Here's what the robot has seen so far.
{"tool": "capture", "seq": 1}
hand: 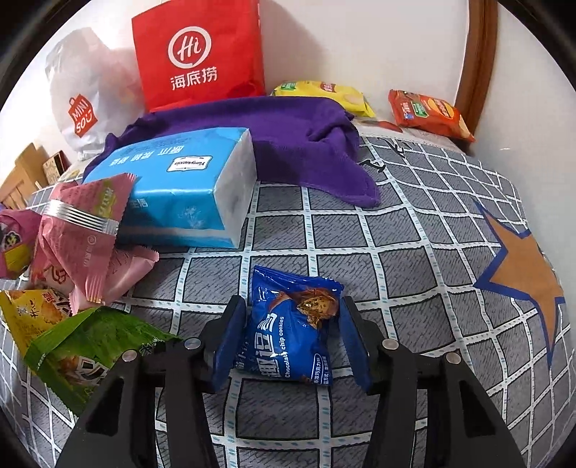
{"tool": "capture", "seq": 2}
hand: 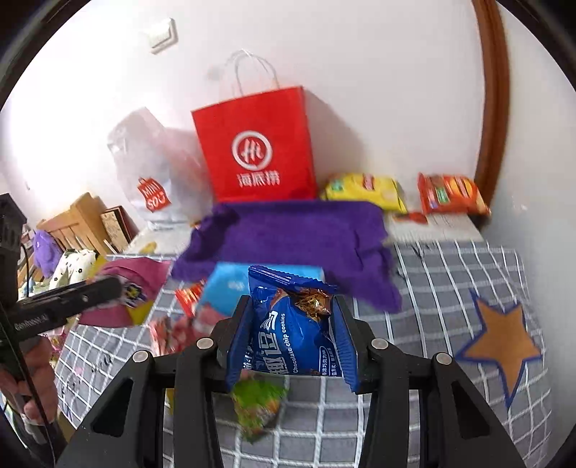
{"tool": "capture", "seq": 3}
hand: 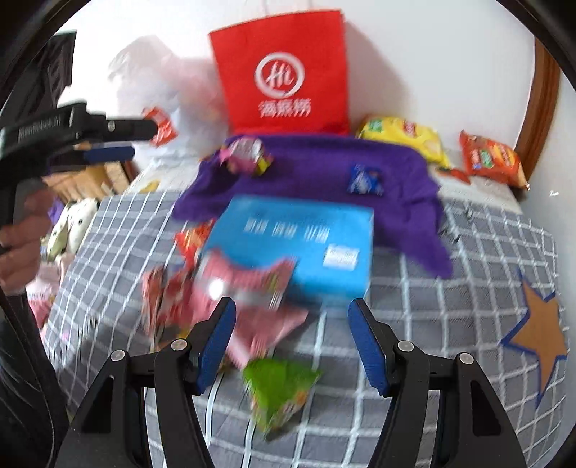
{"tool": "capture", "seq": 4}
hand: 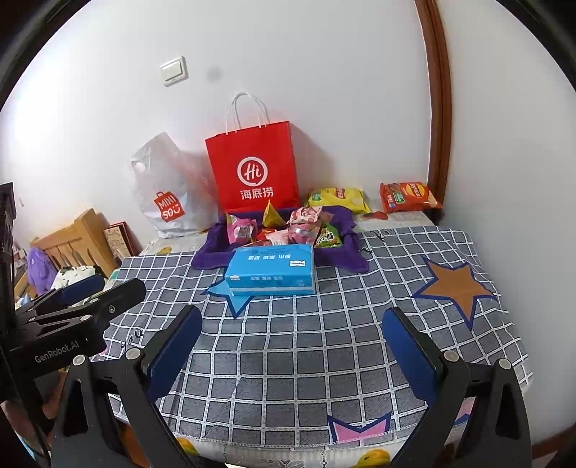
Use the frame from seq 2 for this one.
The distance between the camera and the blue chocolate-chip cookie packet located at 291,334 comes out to 10.0 cm.
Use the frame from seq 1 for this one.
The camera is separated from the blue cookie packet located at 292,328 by 9.8 cm.
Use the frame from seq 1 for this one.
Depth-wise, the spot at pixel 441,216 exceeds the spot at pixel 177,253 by 2.3 cm.
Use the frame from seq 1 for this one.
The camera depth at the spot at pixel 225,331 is 8.3 cm.
